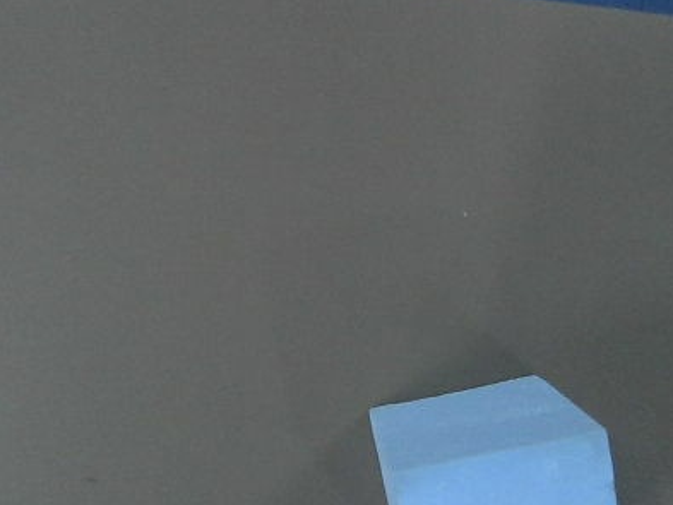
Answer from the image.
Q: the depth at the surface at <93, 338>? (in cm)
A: Around 26.9 centimeters.
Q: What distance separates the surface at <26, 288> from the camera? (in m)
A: Around 0.266 meters.
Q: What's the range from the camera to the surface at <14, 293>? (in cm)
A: Around 26.5 centimeters.
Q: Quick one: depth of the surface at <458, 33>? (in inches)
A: Around 10.6 inches.
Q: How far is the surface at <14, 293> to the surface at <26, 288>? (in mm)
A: Around 4 millimeters.
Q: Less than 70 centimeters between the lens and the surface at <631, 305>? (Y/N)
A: Y.
